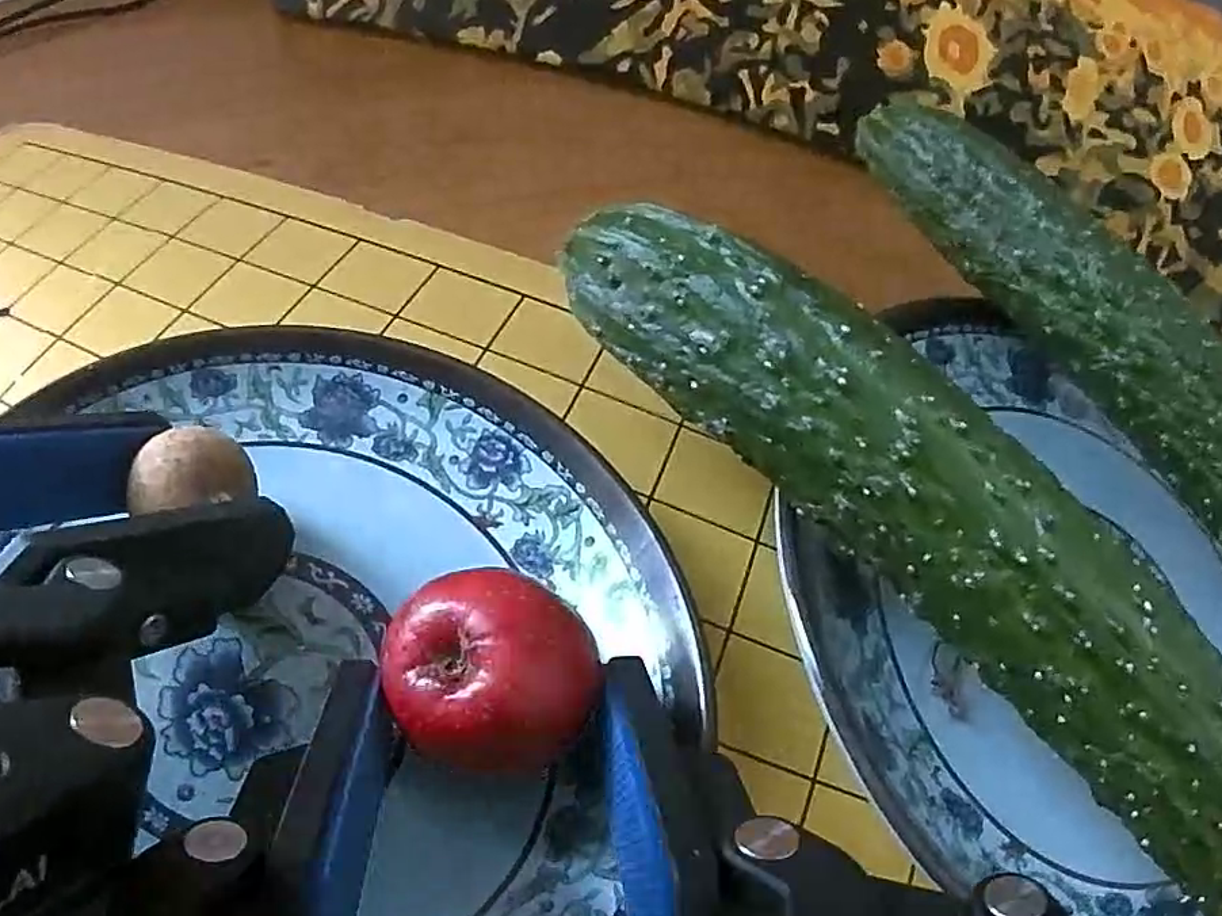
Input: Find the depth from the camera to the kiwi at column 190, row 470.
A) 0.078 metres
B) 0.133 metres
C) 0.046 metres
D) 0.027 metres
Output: B)
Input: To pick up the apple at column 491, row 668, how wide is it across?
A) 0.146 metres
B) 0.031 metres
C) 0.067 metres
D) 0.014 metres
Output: B)
